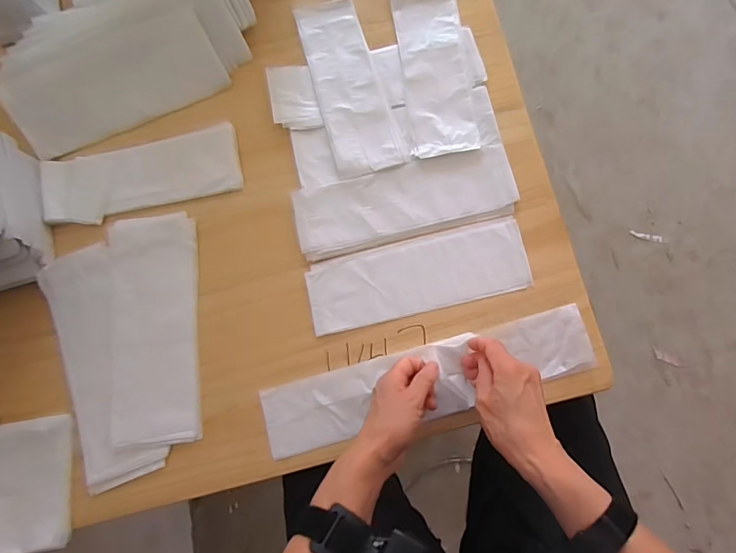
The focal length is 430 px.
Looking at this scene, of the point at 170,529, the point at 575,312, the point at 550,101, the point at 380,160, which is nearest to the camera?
the point at 575,312

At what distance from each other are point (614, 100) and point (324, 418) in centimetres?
97.3

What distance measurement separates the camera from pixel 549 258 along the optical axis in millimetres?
474

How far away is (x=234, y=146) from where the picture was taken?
0.551 metres

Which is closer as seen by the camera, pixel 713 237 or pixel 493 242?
pixel 493 242

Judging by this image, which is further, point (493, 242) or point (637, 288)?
point (637, 288)

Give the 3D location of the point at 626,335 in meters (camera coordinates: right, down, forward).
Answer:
(0.574, 0.130, 0.886)

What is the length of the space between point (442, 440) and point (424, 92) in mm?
677

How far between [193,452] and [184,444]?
15mm

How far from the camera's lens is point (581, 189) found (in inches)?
36.90

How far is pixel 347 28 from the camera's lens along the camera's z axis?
1.826ft

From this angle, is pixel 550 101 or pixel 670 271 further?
pixel 550 101

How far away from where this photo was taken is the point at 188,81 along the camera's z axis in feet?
1.835

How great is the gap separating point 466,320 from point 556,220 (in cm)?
15.8

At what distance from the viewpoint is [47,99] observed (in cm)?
54.3

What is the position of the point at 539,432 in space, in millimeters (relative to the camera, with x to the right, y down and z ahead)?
(145, 131, 344)

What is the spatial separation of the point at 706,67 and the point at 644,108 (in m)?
0.182

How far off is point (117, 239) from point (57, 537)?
0.319 metres

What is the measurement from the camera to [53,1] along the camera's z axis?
58.3 centimetres

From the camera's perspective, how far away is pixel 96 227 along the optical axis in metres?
0.540

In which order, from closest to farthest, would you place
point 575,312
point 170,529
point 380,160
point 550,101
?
point 575,312
point 380,160
point 170,529
point 550,101

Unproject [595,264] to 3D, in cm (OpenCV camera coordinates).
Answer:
(52.2, -2.7, 92.0)

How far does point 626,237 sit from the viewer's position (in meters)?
0.902
